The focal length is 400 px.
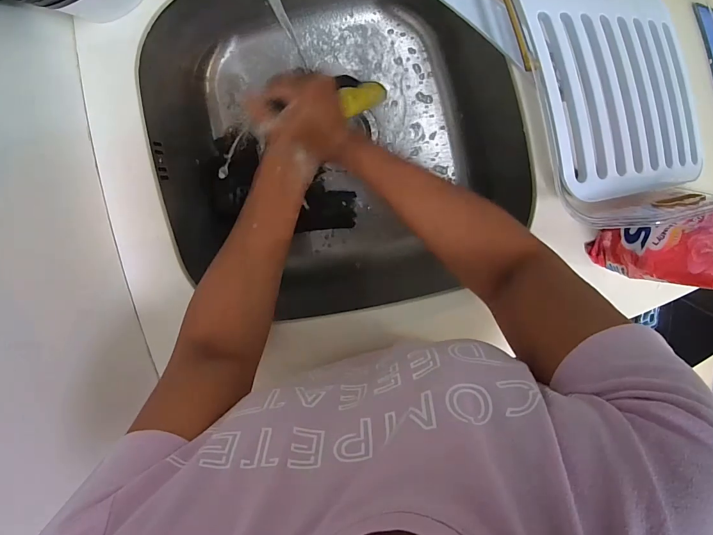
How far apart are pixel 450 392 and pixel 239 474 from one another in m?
0.117

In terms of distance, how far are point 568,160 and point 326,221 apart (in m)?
0.348

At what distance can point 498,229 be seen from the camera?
32.4cm

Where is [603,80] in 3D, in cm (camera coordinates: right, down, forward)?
(25.8, -17.6, 30.4)

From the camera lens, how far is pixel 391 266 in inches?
22.44

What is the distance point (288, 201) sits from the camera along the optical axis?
1.216 feet

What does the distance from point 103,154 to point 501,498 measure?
1.467ft

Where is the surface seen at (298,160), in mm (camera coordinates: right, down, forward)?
(-55, -104, 373)

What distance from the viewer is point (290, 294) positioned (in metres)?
0.588

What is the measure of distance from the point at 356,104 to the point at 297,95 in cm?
14.0

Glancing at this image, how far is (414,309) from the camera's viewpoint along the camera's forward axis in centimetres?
42.3

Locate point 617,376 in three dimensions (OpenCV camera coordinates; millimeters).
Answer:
(141, 56, 168)

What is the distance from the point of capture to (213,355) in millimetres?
303

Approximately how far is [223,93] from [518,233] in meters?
0.431

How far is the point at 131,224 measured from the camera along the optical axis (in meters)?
0.365

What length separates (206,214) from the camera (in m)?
0.479

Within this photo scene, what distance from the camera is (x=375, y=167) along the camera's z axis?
358mm
